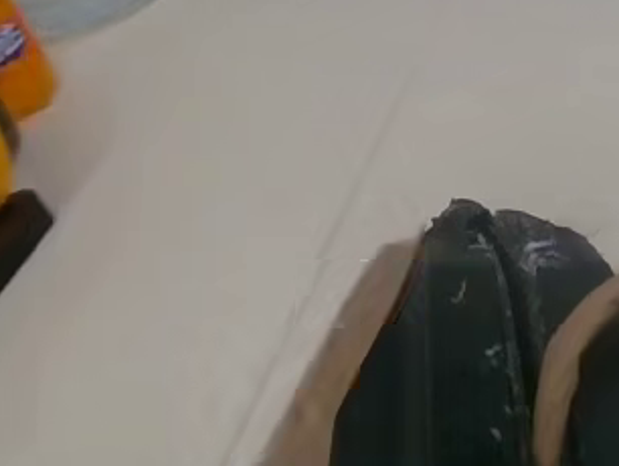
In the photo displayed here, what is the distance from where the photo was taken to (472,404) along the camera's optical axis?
6.2cm

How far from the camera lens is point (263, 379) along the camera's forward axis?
315 mm

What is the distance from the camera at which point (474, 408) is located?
6.1cm

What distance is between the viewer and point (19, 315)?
0.40 metres

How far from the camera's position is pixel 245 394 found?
0.31 meters

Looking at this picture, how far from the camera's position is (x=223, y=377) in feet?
1.06

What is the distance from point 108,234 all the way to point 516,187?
0.675 feet

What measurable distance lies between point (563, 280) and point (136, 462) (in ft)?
0.86

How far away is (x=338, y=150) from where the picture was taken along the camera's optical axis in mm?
410

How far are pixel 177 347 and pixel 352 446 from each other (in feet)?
0.94

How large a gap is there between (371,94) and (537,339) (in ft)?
1.26

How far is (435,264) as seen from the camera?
78 mm

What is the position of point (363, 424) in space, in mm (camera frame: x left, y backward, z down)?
(-4, -66, 15)

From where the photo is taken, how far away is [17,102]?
1.758 feet

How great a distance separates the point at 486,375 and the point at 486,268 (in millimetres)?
14

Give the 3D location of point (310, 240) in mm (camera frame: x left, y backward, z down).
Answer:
(-1, -365, 3)

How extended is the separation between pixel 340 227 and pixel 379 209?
19 mm

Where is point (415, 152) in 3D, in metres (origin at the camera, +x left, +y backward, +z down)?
(-0.052, -0.387, -0.039)
